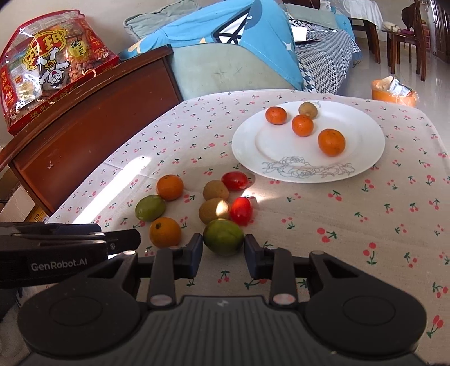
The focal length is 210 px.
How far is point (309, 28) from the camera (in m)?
1.175
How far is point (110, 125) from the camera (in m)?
0.398
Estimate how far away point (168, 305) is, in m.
0.054
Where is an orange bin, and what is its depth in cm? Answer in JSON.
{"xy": [378, 94], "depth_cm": 52.1}
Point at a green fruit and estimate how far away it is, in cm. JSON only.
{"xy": [222, 235], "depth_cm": 14.1}
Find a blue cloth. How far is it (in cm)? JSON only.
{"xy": [258, 26], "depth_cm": 30.9}
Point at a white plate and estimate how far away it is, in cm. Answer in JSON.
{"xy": [267, 149], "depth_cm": 26.0}
